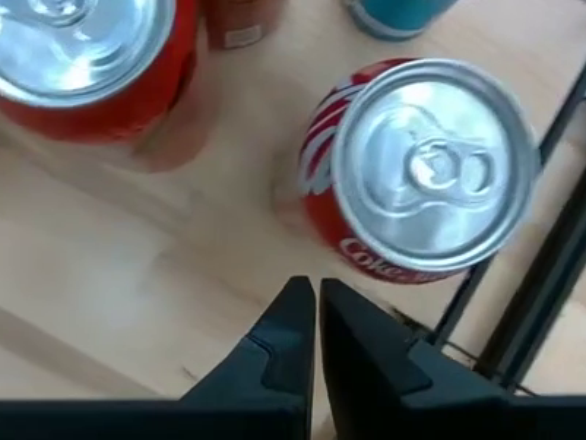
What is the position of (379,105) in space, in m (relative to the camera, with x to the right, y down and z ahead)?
(0.021, -0.028, 0.118)

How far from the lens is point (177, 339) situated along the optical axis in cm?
28.0

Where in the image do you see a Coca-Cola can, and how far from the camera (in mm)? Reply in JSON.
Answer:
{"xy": [423, 167], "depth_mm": 119}

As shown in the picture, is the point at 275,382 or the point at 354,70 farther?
the point at 354,70

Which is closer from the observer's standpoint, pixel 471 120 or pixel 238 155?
pixel 471 120

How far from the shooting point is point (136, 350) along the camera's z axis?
10.89 inches

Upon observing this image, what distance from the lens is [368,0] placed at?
0.22m

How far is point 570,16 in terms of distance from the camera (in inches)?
10.19

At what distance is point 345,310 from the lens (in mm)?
86

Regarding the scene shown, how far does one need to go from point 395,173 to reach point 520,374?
227 millimetres

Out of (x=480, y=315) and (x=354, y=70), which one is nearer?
(x=354, y=70)

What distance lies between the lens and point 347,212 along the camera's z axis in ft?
0.39

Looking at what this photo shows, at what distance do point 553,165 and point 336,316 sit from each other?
0.894 feet

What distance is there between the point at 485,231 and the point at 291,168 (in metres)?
0.13

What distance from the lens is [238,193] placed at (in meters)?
0.24

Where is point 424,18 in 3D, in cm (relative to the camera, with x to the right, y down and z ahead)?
(5.9, -9.1, 21.6)

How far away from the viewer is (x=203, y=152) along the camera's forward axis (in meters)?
0.23

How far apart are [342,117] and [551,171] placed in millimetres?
239
